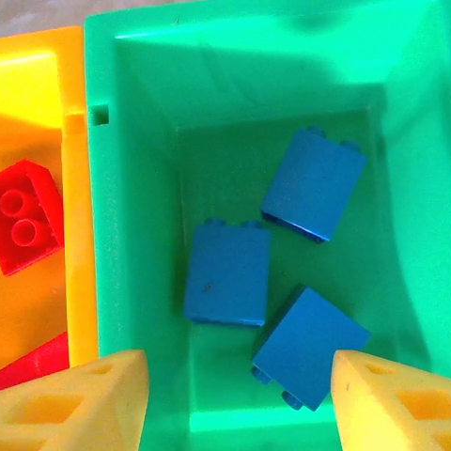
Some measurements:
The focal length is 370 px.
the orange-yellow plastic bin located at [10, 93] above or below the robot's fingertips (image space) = above
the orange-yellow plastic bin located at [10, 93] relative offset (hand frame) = 89 millimeters to the left, then 58 millimeters up, then 83 millimeters forward
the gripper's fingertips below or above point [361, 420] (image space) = above
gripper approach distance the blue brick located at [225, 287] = 56 millimeters
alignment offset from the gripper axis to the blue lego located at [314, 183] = 31 millimeters to the right, then 23 millimeters up
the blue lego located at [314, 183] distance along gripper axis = 76 millimeters
